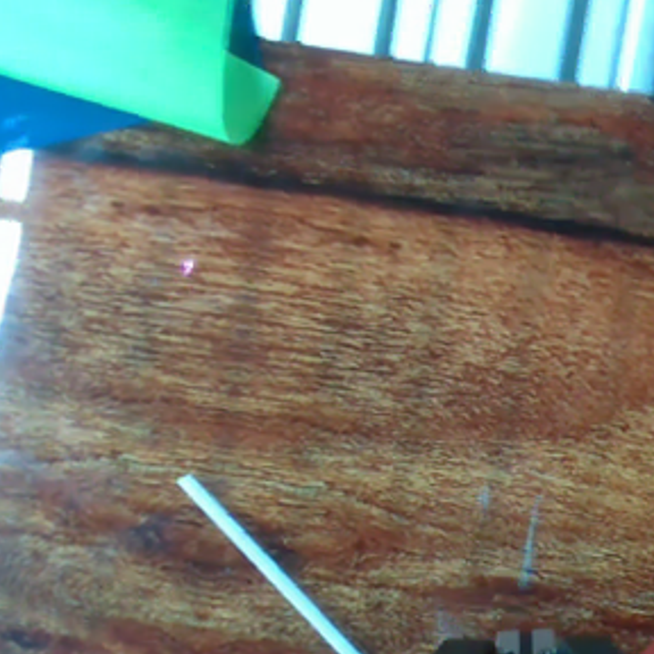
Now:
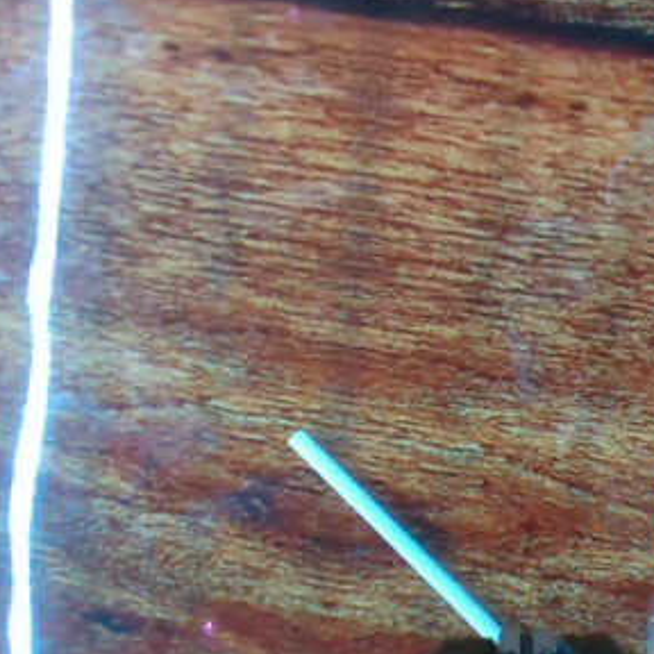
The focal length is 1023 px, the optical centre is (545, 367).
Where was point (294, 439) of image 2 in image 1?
[183, 482]
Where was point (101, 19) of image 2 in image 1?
[68, 185]
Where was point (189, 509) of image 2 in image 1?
[96, 541]
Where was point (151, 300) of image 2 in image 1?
[83, 380]
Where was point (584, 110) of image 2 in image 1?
[399, 248]
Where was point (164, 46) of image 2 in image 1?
[112, 204]
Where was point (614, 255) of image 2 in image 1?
[420, 343]
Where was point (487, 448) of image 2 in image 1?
[329, 485]
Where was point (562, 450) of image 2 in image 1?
[384, 485]
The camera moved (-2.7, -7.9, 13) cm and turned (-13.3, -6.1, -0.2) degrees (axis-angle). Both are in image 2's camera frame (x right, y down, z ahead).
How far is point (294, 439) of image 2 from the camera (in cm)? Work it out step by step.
Match in image 1: (183, 482)
Lens distortion: small
With the camera's turn undone = (183, 482) rotated by (13.3, 6.1, 0.2) degrees = (302, 242)
Shift in y = 242 - 439 = -197 px
Pixels from centre = 242 - 367 = -125 px
Depth = (focal length * move down - pixels from centre * move ahead) / shift = (1023 * (-7.9) - (-125) * 13) / (-197) = (-8081.7 - (-1625)) / (-197) = -6456.7 / (-197) = 32.8 cm
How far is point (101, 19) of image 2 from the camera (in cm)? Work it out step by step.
Match in image 1: (68, 185)
Lens distortion: small
With the camera's turn undone = (68, 185) rotated by (13.3, 6.1, 0.2) degrees = (168, -63)
Shift in y = -63 - 19 = -82 px
Pixels from centre = -63 - 367 = -430 px
Depth = (focal length * move down - pixels from centre * move ahead) / shift = (1023 * (-7.9) - (-430) * 13) / (-82) = (-8081.7 - (-5590)) / (-82) = -2491.7 / (-82) = 30.4 cm
